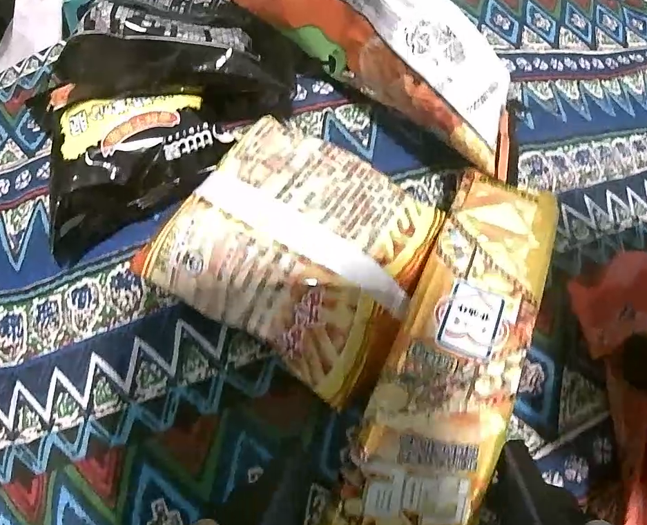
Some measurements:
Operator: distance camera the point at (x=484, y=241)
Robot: Around 5.4 inches.
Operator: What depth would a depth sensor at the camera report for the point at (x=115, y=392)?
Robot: Around 5.3 inches.
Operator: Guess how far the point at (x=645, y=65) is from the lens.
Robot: Around 8.9 inches.
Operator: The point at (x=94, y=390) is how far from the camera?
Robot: Around 5.3 inches.
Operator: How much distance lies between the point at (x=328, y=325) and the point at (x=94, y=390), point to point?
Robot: Around 3.6 inches.
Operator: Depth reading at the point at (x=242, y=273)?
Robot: Around 5.1 inches.
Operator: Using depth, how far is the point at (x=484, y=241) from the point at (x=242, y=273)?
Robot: Around 3.2 inches.
